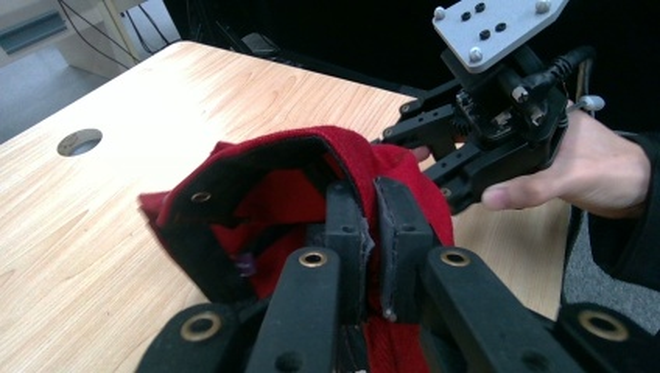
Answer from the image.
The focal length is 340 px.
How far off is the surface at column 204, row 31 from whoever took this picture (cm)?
roughly 130.6 cm

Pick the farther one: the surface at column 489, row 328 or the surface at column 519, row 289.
the surface at column 519, row 289

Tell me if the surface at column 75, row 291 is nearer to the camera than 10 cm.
no

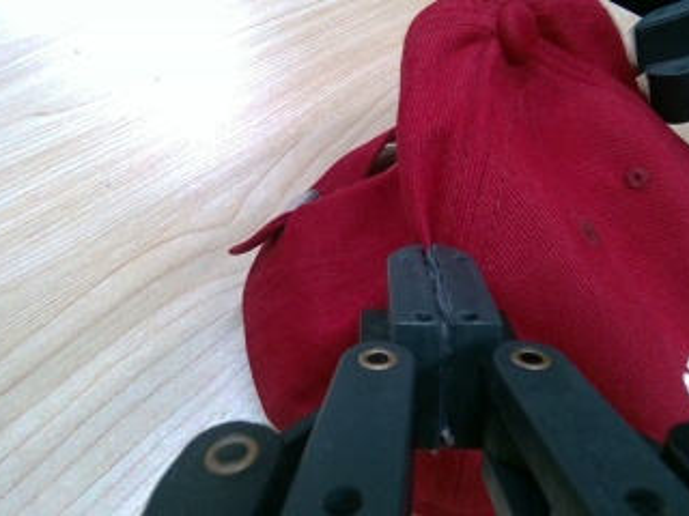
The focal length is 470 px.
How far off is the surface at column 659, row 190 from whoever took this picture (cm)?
roughly 13.9 cm

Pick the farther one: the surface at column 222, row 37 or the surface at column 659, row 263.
the surface at column 222, row 37

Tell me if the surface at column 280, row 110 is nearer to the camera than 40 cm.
yes

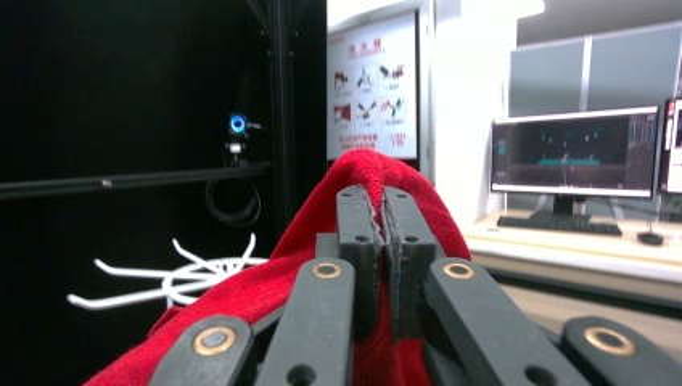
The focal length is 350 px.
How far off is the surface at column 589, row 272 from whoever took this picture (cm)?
roughly 107.4 cm

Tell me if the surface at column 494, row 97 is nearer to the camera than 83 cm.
no

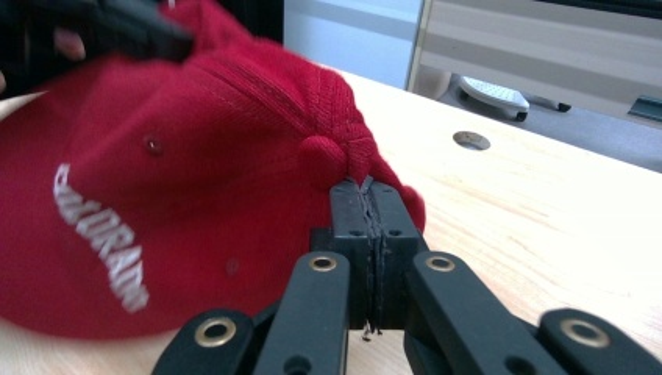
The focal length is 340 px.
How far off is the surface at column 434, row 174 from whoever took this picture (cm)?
roughly 39.2 cm

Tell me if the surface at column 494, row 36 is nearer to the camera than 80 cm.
no

